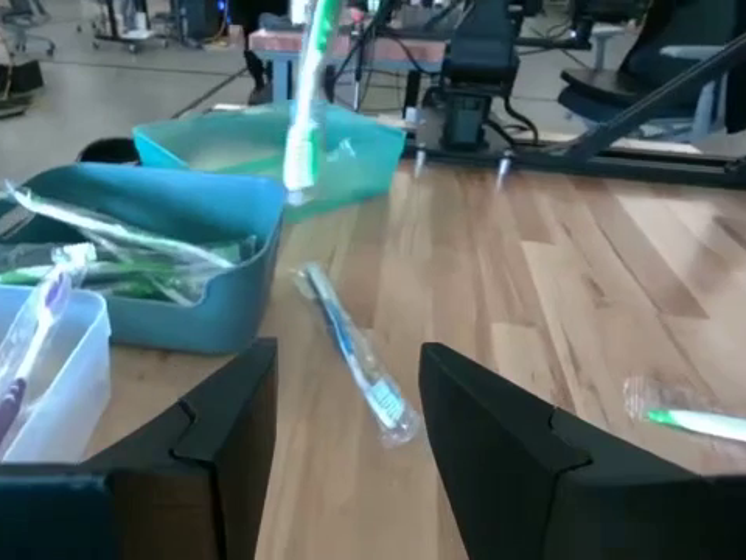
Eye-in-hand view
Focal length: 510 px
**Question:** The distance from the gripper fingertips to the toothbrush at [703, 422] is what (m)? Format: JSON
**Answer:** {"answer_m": 0.310}

